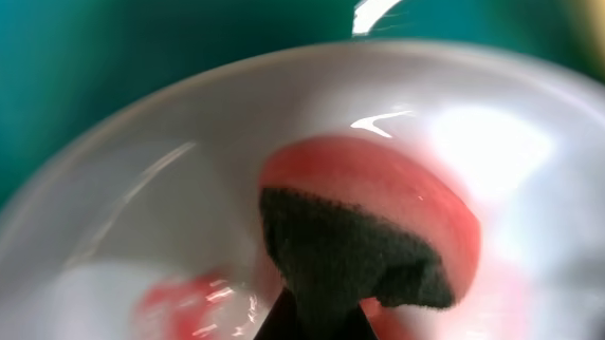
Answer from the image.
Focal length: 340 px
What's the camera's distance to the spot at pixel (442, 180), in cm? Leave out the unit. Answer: 8.9
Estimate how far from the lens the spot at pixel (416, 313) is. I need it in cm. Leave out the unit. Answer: 10.2
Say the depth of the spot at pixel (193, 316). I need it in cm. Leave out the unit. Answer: 9.5
